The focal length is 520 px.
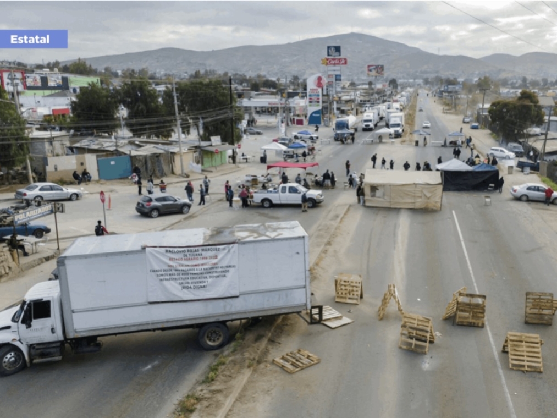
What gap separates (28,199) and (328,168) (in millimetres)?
25583

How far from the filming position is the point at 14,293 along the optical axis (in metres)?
18.5

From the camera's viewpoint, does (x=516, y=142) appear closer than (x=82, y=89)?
No

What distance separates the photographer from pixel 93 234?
2635cm

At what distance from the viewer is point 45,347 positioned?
1252cm

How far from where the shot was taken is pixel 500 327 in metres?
14.4

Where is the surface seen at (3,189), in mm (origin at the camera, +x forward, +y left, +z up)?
(38181, 20092, 1424)

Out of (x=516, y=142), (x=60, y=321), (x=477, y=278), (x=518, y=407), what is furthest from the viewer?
(x=516, y=142)

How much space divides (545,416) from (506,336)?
3576mm

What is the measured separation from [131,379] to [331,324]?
554 centimetres

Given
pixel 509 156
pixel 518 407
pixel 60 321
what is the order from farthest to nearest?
pixel 509 156 → pixel 60 321 → pixel 518 407

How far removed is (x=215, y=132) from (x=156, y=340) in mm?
48813

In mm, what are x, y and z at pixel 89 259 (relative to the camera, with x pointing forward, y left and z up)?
(12207, 4410, -1190)

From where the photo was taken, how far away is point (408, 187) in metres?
30.4

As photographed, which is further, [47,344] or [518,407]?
[47,344]

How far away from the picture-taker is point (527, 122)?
7336 centimetres

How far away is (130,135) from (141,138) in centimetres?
1556

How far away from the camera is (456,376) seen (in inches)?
462

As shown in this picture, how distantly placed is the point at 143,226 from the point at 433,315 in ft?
57.3

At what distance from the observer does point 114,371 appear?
41.0ft

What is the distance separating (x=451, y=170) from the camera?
3634 cm

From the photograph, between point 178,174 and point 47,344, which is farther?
point 178,174

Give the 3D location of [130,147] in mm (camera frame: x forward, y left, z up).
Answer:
(46569, 13258, 5478)
